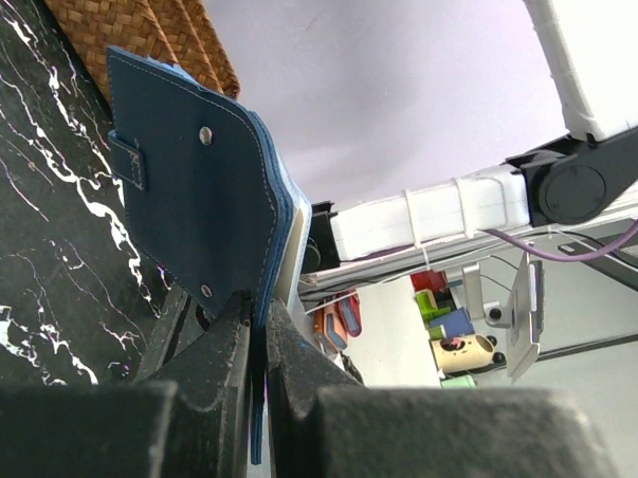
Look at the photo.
From where the camera is, is pixel (126, 436) the more distant one compared to pixel (159, 181)?
No

From where the camera is, is pixel (342, 247) the more distant one compared to pixel (636, 362)?
No

From where the camera is, is pixel (233, 362) the more distant one compared to pixel (48, 225)?
No

